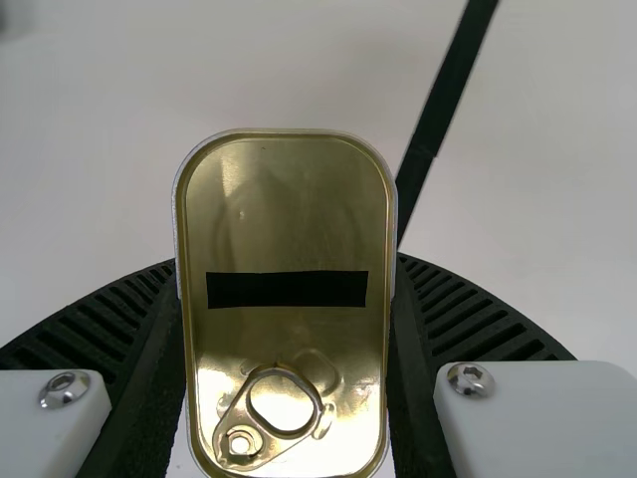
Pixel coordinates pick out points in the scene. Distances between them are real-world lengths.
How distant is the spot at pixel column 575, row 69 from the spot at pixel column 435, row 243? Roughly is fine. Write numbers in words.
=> Fourteen centimetres.
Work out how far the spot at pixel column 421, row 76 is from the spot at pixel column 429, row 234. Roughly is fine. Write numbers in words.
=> Ten centimetres.
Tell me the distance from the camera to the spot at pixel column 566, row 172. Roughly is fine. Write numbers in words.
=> Twenty-four centimetres.
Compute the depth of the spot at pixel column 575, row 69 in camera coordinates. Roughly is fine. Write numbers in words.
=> Twenty-four centimetres.
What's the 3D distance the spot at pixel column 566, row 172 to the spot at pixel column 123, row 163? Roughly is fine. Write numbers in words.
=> Twenty-nine centimetres.
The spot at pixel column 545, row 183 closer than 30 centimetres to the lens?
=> Yes.
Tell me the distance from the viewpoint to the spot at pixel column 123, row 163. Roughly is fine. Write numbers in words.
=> Twenty-six centimetres.
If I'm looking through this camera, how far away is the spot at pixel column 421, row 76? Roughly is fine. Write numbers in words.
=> Twenty-five centimetres.
